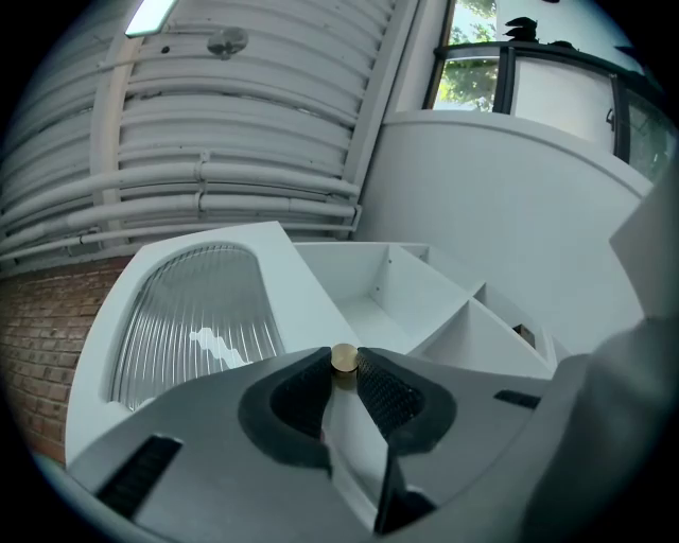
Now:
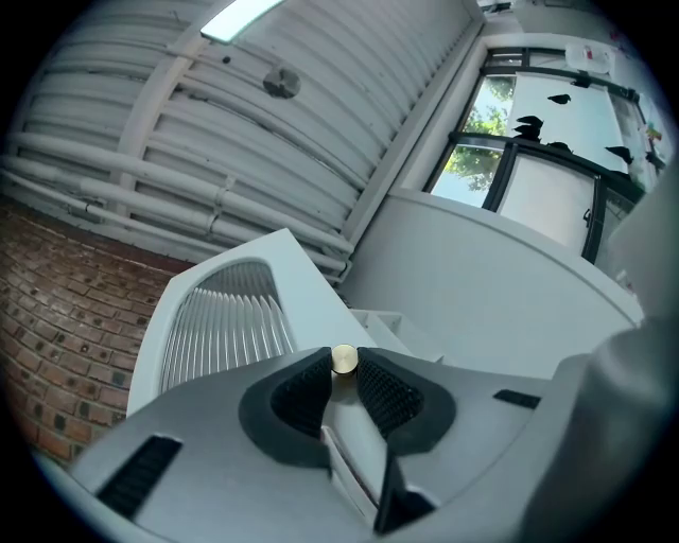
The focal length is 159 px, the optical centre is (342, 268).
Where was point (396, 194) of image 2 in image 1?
[392, 121]
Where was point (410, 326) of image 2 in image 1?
[439, 255]
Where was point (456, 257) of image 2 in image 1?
[477, 170]
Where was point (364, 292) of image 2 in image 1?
[381, 232]
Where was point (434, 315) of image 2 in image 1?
[465, 241]
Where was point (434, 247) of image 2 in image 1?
[449, 165]
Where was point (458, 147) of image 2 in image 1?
[449, 63]
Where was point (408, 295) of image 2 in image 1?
[432, 225]
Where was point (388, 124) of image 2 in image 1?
[363, 53]
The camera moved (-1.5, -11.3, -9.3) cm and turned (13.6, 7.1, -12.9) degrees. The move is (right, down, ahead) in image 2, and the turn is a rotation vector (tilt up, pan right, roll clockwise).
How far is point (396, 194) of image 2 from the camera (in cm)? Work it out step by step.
In image 1: (392, 121)
Lens distortion: too large to triangulate
Depth by eye ≈ 131.3 cm
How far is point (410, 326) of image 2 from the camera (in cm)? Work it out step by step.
In image 1: (439, 255)
Lens distortion: too large to triangulate
Depth by eye ≈ 80.5 cm
